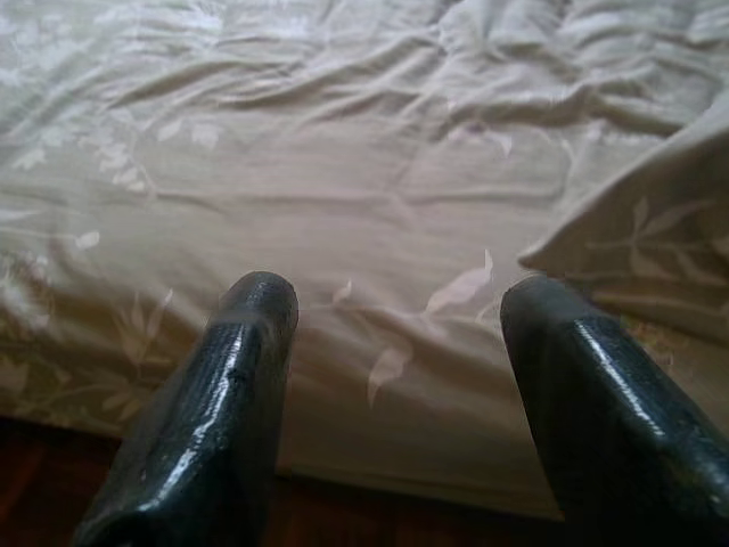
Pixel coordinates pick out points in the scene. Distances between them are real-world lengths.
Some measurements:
**Question:** The spot at (420,394) and the spot at (223,331): distance? Reply in plain English.
**Answer:** My estimate is 27.3 cm.

**Question:** At what distance from the camera does the spot at (588,359) appear? Reply in plain English.
**Answer:** 6.7 cm, roughly.

**Question:** If I'm looking through this camera, how far away is the spot at (539,250)? Reply in plain English.
**Answer:** The spot at (539,250) sits about 32.6 cm away.

**Question:** From this vantage point, how far off is the spot at (605,351)? Reply in plain English.
**Answer:** 6.6 cm from the camera.

**Question:** Is the spot at (223,331) or is the spot at (710,390) the farther one from the camera? Reply in plain English.
**Answer:** The spot at (710,390) sits farther back.

**Question:** Check whether the spot at (420,394) lies at a greater depth than the spot at (459,155). True or false?
**Answer:** false

**Question:** Next, the distance between the spot at (710,390) and the spot at (588,359). Reply in plain English.
**Answer:** approx 29.5 cm

